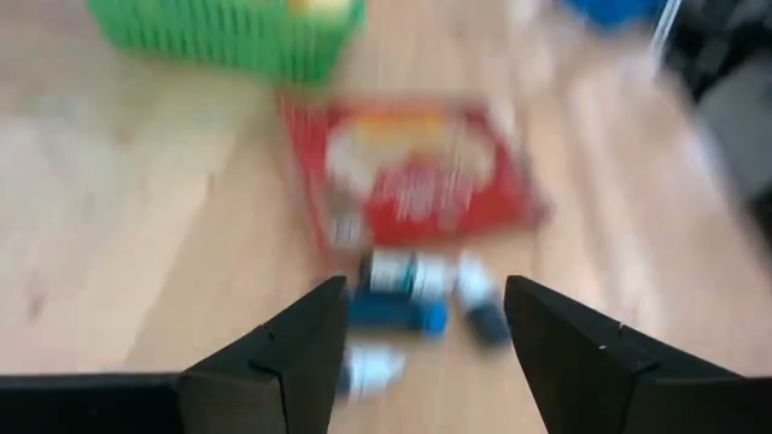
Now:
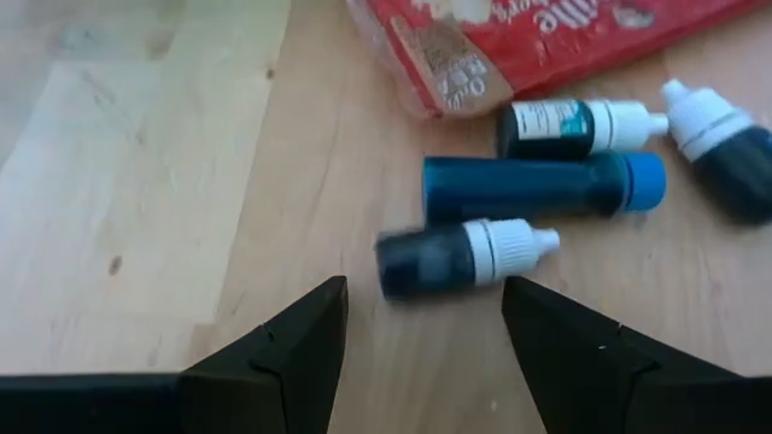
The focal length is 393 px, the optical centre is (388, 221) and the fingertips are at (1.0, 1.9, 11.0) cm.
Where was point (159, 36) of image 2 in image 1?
[126, 130]
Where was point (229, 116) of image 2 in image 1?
[170, 207]
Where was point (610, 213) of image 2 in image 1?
[419, 330]
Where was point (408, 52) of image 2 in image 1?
[316, 198]
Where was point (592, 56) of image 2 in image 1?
[422, 239]
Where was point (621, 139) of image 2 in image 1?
[428, 290]
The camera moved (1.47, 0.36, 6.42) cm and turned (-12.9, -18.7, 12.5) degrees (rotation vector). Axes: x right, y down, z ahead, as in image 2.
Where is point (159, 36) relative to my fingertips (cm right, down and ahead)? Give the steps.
Same point in image 1: (126, 130)
Lens distortion: small
With the camera's turn undone = (126, 130) rotated by (12.9, 18.7, -12.5) degrees = (252, 94)
Shift in x = 252 - 159 = 93 px
Pixels from centre = 252 - 388 = -136 px
Depth = (focal length * move right - pixels from centre * move ahead) / shift = (393 * 1.47 - (-136) * 6.42) / 93 = (577.71 - (-873.12)) / 93 = 1450.83 / 93 = 15.6 cm
Right of the camera = (x - centre x) * depth / focal length = (159 - 388) * 15.6 / 393 = -9.1 cm
Down from the camera = (y - centre y) * depth / focal length = (36 - 221) * 15.6 / 393 = -7.3 cm
From the fingertips = (right, down, depth) - fingertips = (-9.1, -7.3, 15.6) - (1.0, 1.9, 11.0) = (-10.1, -9.2, 4.6) cm
Would the fingertips close on that exact spot? no
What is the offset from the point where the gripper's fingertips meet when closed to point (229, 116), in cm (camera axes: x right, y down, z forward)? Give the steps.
Same point in image 1: (170, 207)
Lens distortion: small
With the camera's turn undone = (170, 207) rotated by (12.9, 18.7, -12.5) degrees = (306, 154)
Shift in x = 306 - 229 = 77 px
Pixels from centre = 306 - 388 = -82 px
Depth = (focal length * move right - pixels from centre * move ahead) / shift = (393 * 1.47 - (-82) * 6.42) / 77 = (577.71 - (-526.44)) / 77 = 1104.15 / 77 = 14.3 cm
Right of the camera = (x - centre x) * depth / focal length = (229 - 388) * 14.3 / 393 = -5.8 cm
Down from the camera = (y - centre y) * depth / focal length = (116 - 221) * 14.3 / 393 = -3.8 cm
From the fingertips = (right, down, depth) - fingertips = (-5.8, -3.8, 14.3) - (1.0, 1.9, 11.0) = (-6.8, -5.7, 3.3) cm
Would the fingertips close on that exact spot? no
